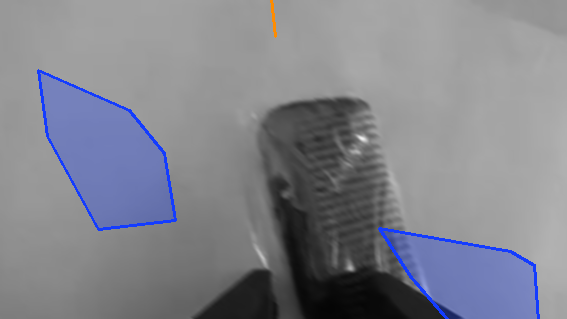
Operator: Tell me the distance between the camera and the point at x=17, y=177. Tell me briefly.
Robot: Looks like 10cm.
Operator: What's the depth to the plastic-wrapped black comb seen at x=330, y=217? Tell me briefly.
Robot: Roughly 10cm.
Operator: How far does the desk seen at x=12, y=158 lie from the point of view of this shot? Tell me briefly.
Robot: It's 10cm away.
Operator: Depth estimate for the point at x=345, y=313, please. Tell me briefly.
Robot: Roughly 10cm.
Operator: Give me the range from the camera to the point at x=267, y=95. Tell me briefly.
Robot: Depth: 11cm.
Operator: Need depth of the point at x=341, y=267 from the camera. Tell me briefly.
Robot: It's 10cm away.
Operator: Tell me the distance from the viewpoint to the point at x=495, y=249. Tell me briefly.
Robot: The camera is 12cm from the point at x=495, y=249.
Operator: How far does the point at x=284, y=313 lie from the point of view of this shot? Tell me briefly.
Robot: 10cm or so.
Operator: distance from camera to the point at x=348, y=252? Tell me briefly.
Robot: The camera is 10cm from the point at x=348, y=252.
